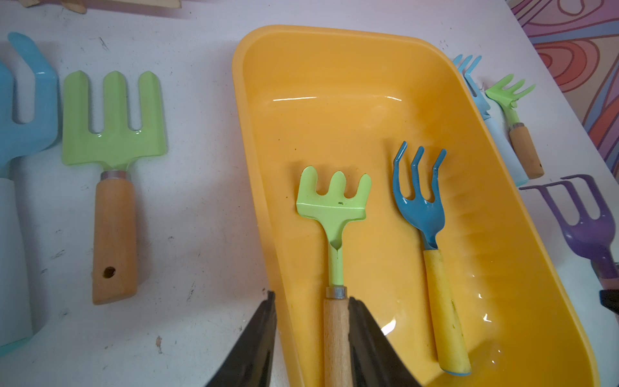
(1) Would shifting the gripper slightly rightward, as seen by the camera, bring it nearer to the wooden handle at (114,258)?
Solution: no
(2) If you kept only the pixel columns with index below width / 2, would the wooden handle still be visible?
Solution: yes
